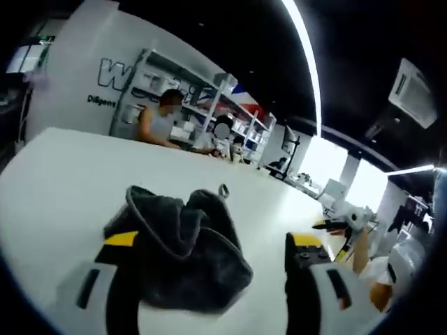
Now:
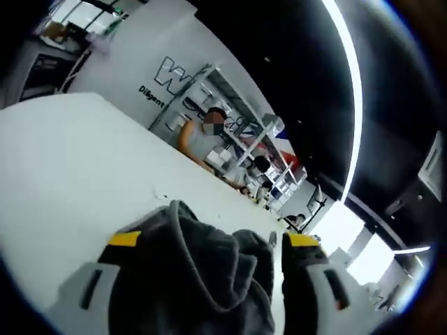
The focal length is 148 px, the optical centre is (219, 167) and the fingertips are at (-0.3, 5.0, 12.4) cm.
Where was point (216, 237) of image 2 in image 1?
[165, 203]
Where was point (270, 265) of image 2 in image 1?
[225, 213]
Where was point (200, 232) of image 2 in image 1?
[152, 203]
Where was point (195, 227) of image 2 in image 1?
[148, 201]
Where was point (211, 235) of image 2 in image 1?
[161, 203]
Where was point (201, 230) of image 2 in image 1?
[152, 202]
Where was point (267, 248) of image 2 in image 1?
[219, 199]
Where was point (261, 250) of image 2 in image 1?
[213, 203]
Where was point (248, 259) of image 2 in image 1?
[195, 212]
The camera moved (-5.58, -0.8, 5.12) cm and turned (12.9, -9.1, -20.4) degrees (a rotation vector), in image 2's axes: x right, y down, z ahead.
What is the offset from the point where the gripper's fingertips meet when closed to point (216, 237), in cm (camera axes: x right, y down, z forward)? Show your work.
Match in image 1: (165, 203)
Lens distortion: too large to triangulate
Estimated depth ≈ 13.3 cm
Right of the camera ≈ -0.2 cm
Down from the camera ≈ 6.9 cm
Offset = (right, down, depth) − fingertips = (-0.2, 6.9, 13.3) − (-0.3, 5.0, 12.4) = (0.1, 1.9, 0.9) cm
Would closing now pinch that exact spot? no
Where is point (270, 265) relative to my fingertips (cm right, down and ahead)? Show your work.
Match in image 1: (225, 213)
Lens distortion: too large to triangulate
Estimated depth ≈ 16.3 cm
Right of the camera ≈ 7.1 cm
Down from the camera ≈ 13.7 cm
Offset = (right, down, depth) − fingertips = (7.1, 13.7, 16.3) − (-0.3, 5.0, 12.4) = (7.4, 8.7, 3.9) cm
Would closing now pinch that exact spot? no
